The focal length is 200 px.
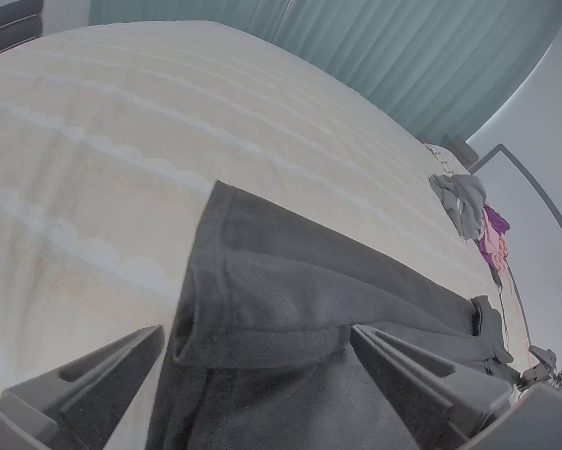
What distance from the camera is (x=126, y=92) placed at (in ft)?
0.517

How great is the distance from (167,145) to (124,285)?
4.53 inches

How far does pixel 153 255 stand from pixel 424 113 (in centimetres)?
192.0

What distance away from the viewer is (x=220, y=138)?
0.596 feet

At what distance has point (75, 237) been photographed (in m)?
0.078

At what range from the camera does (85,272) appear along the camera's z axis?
74mm

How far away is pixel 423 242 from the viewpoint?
0.277 m

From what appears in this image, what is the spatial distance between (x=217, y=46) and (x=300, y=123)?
0.365 meters

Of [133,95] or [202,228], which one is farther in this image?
[133,95]

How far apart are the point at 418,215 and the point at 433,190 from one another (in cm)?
28.1

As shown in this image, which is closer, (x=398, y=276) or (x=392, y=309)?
(x=392, y=309)

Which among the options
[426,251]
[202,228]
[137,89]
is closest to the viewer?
[202,228]

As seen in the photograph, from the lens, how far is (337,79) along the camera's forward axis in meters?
1.254

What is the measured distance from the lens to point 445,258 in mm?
298

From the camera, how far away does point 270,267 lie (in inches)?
4.48

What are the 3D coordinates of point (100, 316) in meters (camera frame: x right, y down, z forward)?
(-0.084, 0.043, 0.068)

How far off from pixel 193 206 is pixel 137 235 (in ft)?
0.135

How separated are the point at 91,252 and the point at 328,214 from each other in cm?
18.4

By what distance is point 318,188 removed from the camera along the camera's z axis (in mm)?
209

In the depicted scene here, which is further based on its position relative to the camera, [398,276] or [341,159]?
[341,159]

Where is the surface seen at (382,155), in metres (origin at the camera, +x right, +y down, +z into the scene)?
(0.223, -0.151, 0.414)

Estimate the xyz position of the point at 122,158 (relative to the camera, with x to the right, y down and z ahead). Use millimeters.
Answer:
(-113, -49, 118)

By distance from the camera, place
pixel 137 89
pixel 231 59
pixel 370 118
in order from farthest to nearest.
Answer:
pixel 370 118 → pixel 231 59 → pixel 137 89
